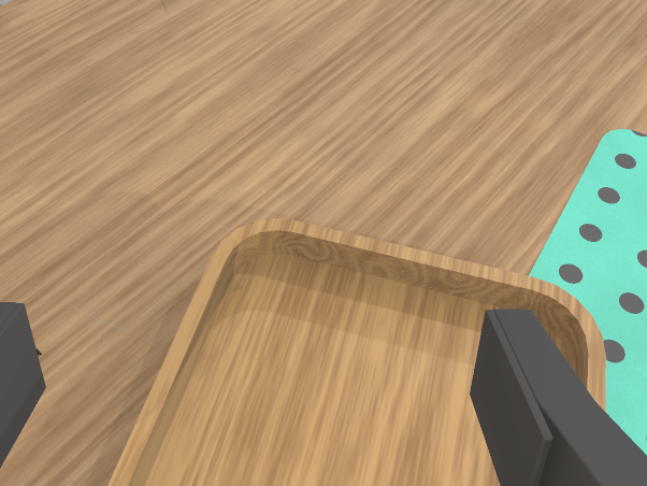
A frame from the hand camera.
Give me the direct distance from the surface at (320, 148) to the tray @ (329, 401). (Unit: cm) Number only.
10.1
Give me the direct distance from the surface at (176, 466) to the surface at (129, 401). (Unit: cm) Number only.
2.5
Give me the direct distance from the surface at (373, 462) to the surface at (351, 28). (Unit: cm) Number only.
19.2
